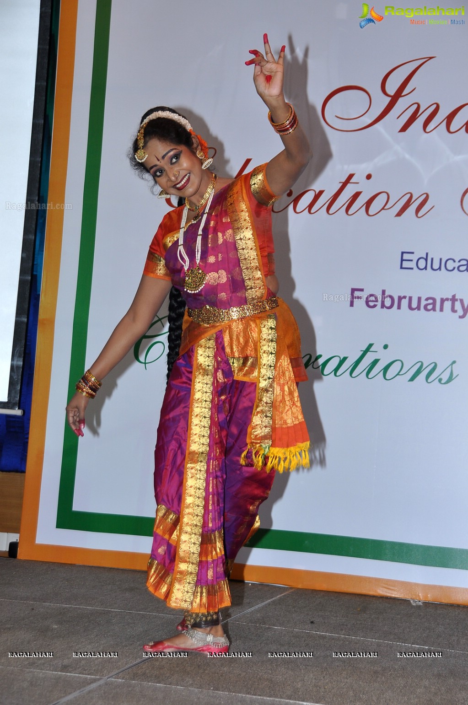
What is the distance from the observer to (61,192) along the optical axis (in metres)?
6.47

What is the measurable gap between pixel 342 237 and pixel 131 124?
1.13 metres

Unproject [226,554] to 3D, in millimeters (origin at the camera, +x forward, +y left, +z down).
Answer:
(4410, 23, 629)

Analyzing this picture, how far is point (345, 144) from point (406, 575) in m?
1.84

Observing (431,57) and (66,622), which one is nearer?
(66,622)

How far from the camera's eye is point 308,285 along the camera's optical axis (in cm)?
609

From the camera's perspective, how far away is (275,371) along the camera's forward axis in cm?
424

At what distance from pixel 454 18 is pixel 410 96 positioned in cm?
37

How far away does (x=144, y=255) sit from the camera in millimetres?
6336

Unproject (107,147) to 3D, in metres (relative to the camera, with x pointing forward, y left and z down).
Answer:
(6.43, 0.58, -0.93)

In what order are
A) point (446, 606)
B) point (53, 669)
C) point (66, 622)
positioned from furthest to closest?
point (446, 606)
point (66, 622)
point (53, 669)

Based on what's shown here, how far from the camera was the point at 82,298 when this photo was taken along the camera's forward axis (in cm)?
643

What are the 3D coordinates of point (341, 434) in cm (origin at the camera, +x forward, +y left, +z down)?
(600, -45, 35)

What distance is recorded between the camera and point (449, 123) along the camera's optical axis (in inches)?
233

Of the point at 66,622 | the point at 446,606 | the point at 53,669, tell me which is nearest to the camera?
the point at 53,669

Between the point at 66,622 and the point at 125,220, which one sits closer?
the point at 66,622

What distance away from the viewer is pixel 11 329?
21.4 feet

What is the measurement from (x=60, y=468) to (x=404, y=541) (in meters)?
1.61

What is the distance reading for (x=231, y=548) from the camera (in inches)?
174

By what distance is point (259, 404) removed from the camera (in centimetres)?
418

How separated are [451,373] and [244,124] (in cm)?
144

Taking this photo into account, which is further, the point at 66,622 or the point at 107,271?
the point at 107,271

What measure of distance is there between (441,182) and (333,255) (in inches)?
21.6
